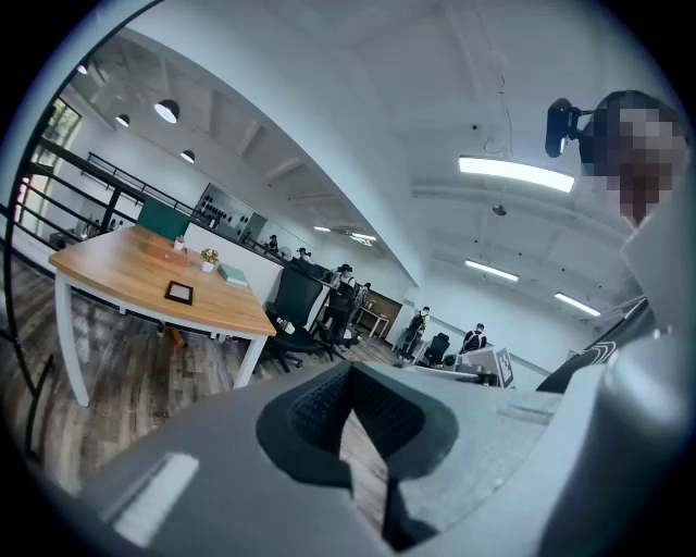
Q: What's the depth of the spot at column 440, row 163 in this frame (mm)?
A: 2144 millimetres.
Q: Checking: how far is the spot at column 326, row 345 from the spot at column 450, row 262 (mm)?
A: 4198 millimetres.
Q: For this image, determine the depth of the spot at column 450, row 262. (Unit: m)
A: 4.387 metres.
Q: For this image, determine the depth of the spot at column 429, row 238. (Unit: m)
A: 4.175 metres.
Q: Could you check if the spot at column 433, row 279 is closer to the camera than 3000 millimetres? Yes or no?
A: No.
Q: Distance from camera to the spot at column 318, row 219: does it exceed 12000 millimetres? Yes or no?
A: No.
